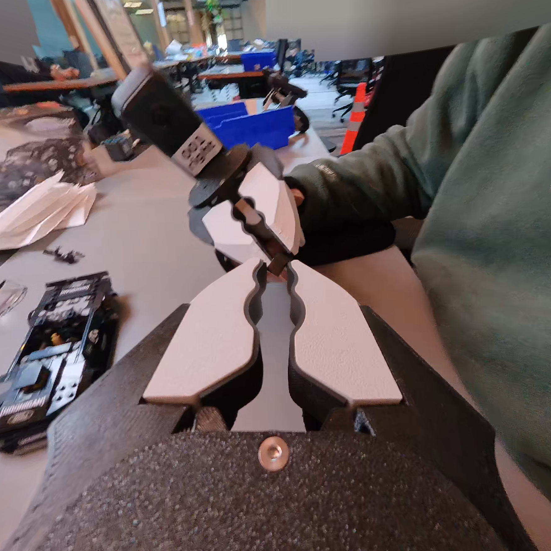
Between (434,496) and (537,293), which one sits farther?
(537,293)

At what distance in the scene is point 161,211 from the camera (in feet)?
1.535

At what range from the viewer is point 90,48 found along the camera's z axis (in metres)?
4.466

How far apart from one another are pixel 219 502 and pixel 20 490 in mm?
233

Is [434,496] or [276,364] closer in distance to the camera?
[434,496]

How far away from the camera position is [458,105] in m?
0.269

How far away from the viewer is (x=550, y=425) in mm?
147

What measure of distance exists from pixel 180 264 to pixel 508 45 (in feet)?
1.281

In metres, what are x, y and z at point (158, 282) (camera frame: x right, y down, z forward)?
(-0.149, 0.010, 0.320)

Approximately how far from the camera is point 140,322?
27.3 cm

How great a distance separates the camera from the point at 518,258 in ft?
0.606

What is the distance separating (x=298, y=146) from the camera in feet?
2.471

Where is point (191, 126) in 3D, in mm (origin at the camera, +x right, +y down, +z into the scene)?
(-69, -122, 209)

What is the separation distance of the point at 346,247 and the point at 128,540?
32.4cm

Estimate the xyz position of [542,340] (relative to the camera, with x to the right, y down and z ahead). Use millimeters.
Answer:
(169, 41, 157)

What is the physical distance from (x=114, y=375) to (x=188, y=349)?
20 millimetres

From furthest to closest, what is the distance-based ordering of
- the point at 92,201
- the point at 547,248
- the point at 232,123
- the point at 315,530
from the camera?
the point at 232,123 > the point at 92,201 > the point at 547,248 > the point at 315,530

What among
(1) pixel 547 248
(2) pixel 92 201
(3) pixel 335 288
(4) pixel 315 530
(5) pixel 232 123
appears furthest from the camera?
(5) pixel 232 123

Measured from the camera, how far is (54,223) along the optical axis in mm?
418

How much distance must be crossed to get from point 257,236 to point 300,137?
0.754m

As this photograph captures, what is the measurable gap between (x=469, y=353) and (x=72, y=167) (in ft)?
2.424

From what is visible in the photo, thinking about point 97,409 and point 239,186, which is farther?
point 239,186

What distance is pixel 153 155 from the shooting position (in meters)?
0.751
